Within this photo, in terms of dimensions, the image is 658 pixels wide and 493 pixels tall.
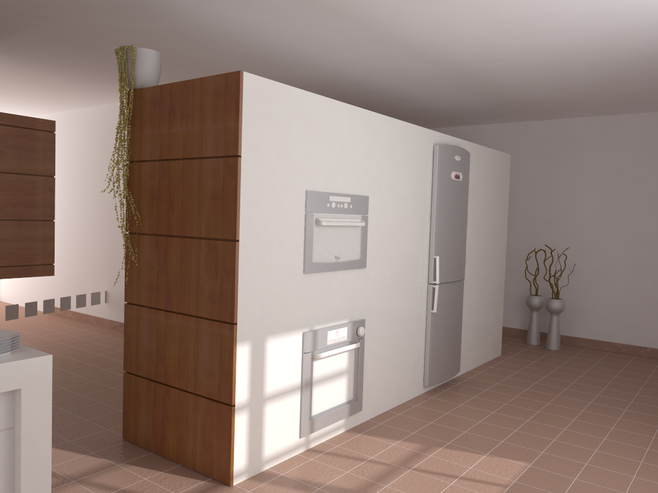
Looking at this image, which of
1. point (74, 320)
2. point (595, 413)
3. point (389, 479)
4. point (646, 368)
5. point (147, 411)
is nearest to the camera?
point (389, 479)

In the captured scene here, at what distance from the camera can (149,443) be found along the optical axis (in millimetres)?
3150

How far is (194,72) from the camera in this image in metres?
4.75

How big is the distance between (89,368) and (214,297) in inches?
100

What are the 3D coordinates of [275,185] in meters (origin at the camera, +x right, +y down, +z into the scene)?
(-0.27, -0.31, 2.90)

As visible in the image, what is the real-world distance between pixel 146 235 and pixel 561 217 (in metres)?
4.81

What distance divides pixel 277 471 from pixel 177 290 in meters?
1.07

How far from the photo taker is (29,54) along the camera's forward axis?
4.36 meters

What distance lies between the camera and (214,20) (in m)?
3.47

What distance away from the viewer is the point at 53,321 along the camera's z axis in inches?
263

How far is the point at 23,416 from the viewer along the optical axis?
198 cm

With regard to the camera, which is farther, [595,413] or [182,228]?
[595,413]

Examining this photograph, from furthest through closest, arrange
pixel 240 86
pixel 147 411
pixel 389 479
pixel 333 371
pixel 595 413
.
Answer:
pixel 595 413, pixel 333 371, pixel 147 411, pixel 389 479, pixel 240 86

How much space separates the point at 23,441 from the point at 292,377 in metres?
1.41

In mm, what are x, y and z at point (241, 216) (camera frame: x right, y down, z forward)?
(-419, -143, 2724)

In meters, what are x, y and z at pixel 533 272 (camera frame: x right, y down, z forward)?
(2.34, 0.30, 6.53)

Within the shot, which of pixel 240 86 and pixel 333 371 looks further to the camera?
pixel 333 371

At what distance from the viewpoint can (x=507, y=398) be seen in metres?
4.32

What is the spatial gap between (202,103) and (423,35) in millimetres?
1590

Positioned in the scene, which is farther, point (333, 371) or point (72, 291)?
point (72, 291)

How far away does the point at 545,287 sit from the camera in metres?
6.45

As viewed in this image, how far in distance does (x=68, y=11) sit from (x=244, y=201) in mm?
1765

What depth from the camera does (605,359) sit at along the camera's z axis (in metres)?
5.66
